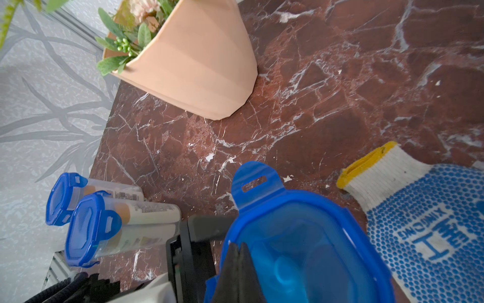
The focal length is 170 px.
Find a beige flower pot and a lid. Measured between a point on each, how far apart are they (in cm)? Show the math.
Beige flower pot: pixel (195, 66), depth ≈ 21.3 cm
Lid: pixel (94, 225), depth ≈ 21.0 cm
Gap across the image ≈ 22.2 cm
Depth gap = 21.3 − 21.0 = 0.3 cm
Total distance = √(gap across the image² + depth gap²) = √(22.2² + 0.3²) = 22.2 cm
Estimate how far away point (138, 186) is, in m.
0.428
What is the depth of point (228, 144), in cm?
32.4
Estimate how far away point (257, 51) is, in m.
0.347
